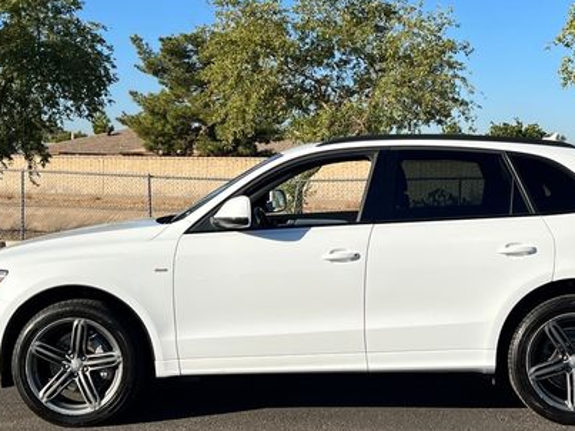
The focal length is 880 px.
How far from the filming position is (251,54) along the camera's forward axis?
1899 cm

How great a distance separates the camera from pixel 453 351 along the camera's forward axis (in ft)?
17.4

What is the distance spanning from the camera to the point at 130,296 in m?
5.38

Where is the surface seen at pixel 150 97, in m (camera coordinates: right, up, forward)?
(-8.40, 7.23, 54.36)

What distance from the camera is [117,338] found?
5384 millimetres

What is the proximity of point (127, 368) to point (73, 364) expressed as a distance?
349 mm

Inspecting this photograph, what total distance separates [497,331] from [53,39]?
17297 millimetres

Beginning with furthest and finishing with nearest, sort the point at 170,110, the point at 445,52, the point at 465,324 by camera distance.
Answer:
the point at 170,110
the point at 445,52
the point at 465,324

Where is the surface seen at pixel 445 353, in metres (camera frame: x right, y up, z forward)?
(0.96, -0.84, 5.31)

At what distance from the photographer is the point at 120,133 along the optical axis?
7507cm

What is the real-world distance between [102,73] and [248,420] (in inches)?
672

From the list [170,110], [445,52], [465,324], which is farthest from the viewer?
[170,110]

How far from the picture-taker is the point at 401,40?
61.2ft

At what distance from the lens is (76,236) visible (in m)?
5.66

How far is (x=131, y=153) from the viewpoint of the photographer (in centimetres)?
5739

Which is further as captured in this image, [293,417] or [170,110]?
[170,110]

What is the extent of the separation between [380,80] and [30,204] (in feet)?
78.6

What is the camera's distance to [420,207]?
5436 millimetres

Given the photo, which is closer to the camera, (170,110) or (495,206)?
(495,206)

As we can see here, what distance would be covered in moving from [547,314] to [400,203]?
1.12 meters

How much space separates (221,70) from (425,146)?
14141 mm

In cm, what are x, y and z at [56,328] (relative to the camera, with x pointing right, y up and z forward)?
(-142, -70, 547)

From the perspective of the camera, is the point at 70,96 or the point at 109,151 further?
the point at 109,151
